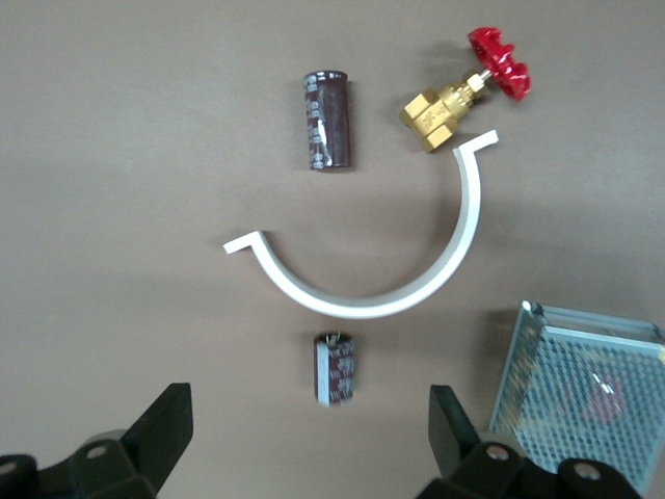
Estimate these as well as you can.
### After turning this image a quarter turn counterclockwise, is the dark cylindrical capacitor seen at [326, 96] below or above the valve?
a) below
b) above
a) below

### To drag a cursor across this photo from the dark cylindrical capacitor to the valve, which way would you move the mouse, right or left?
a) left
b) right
b) right

